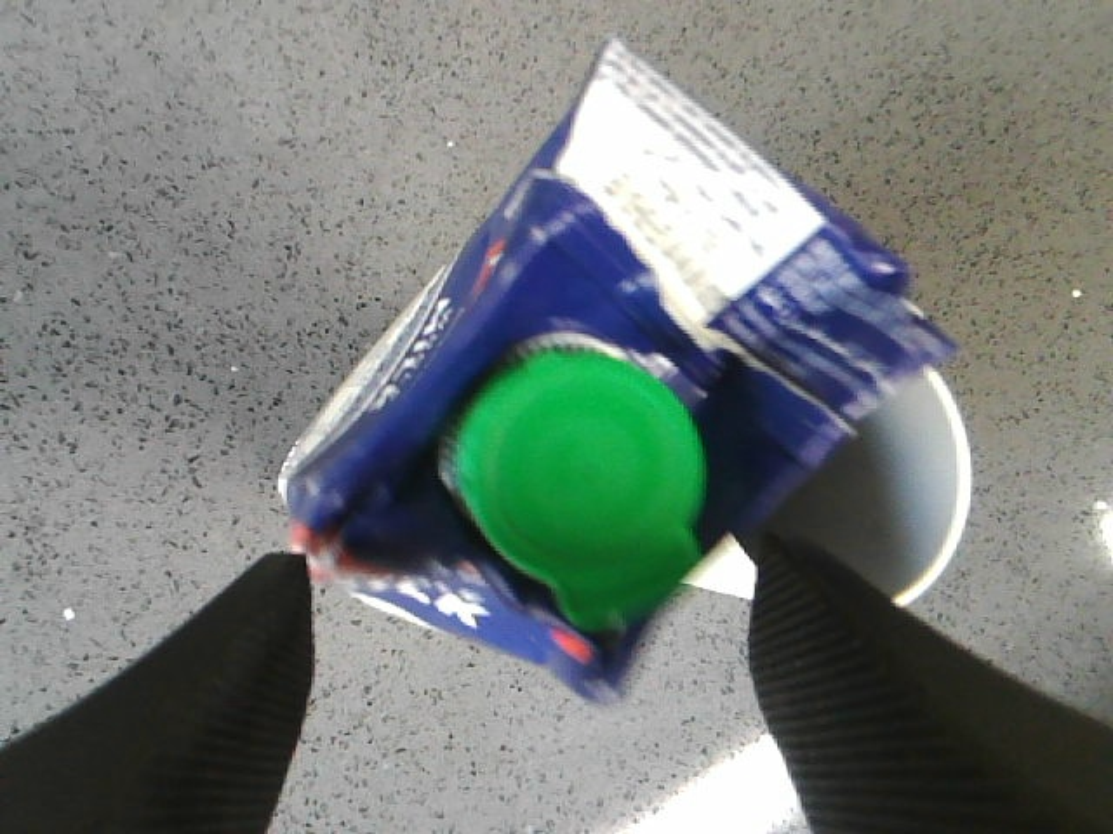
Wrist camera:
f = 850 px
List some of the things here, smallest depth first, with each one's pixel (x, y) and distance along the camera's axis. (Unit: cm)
green bottle cap: [585, 471]; 10.8 cm
blue and white packet: [644, 228]; 11.3 cm
white cup: [893, 504]; 26.2 cm

